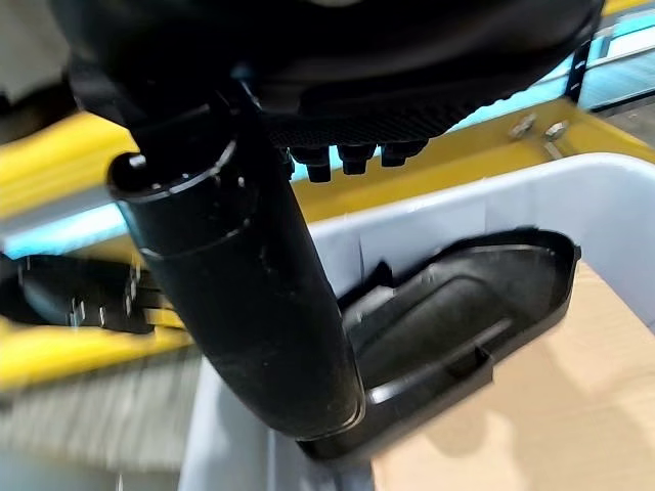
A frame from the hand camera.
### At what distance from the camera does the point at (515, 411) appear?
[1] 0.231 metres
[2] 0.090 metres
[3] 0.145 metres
[1] 0.231 metres

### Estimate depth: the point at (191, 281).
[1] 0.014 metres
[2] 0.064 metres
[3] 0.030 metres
[2] 0.064 metres

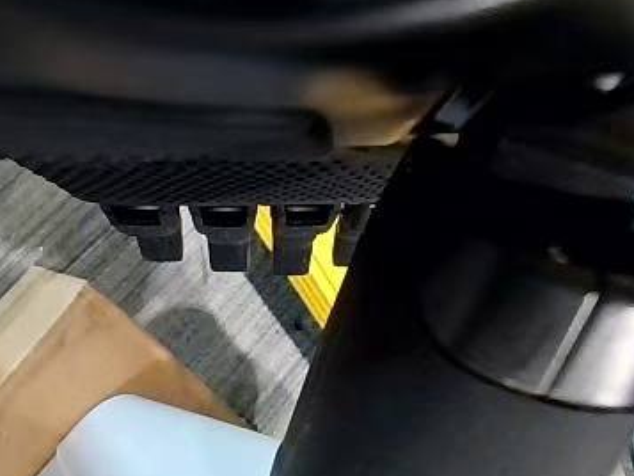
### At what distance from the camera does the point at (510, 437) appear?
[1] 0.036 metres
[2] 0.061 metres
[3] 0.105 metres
[2] 0.061 metres

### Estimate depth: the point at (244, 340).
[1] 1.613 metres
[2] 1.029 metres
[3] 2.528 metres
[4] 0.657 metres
[4] 0.657 metres

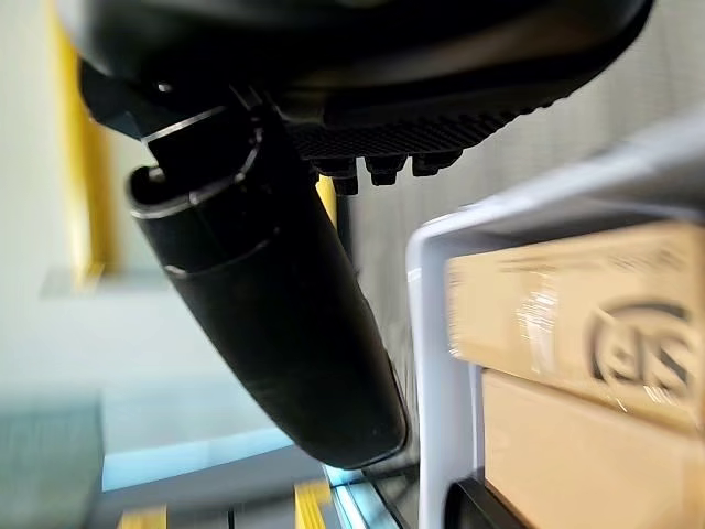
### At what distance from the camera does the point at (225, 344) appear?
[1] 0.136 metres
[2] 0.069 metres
[2] 0.069 metres

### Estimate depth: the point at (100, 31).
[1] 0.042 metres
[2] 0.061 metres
[1] 0.042 metres

